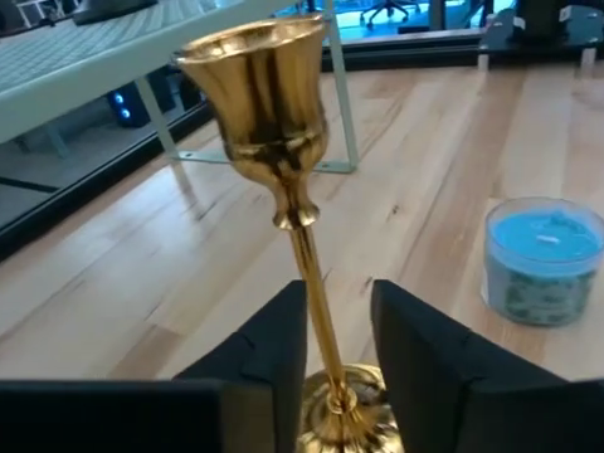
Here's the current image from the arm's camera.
If the camera rolled a full turn around its lens axis, which side of the image would the blue candle jar be on, right or left?
Answer: right
Would the horizontal pixel coordinate of the centre be larger than that of the blue candle jar?
Answer: no
